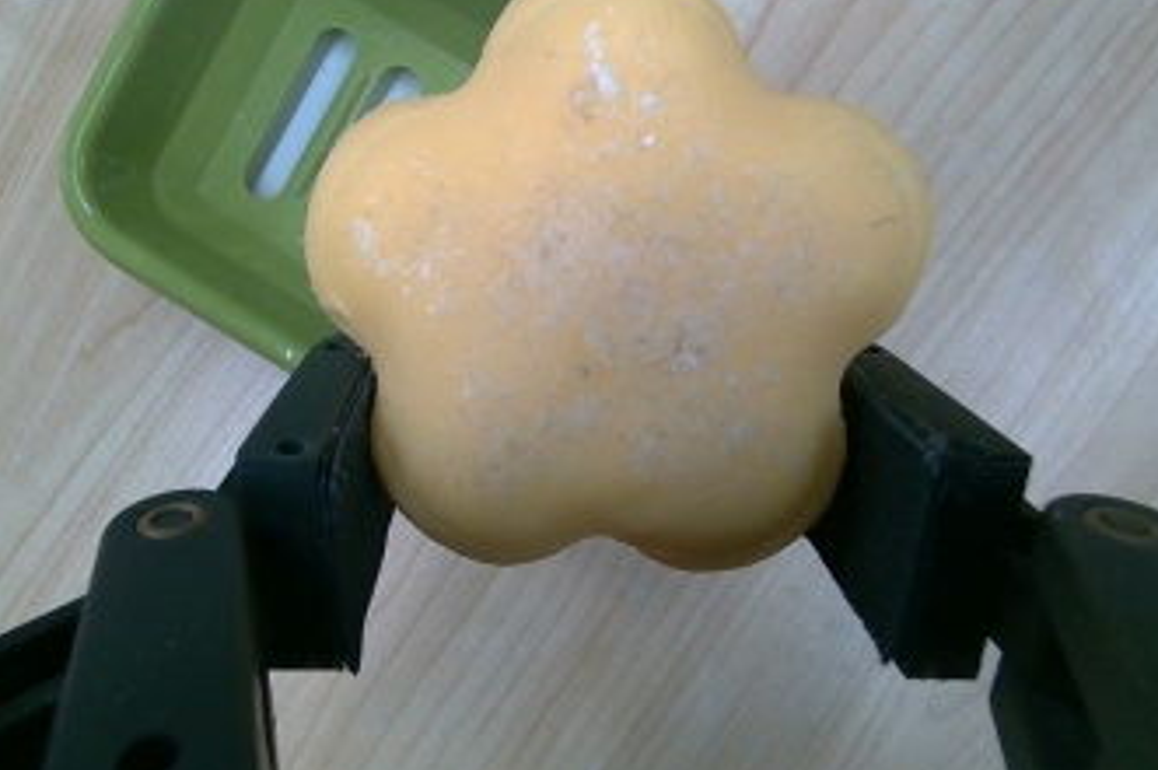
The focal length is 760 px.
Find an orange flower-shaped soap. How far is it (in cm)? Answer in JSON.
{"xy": [620, 232], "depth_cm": 6.4}
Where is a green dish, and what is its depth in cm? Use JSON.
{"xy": [239, 19], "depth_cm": 16.4}
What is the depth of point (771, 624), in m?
0.183
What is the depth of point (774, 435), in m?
0.069
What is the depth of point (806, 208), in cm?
6.4
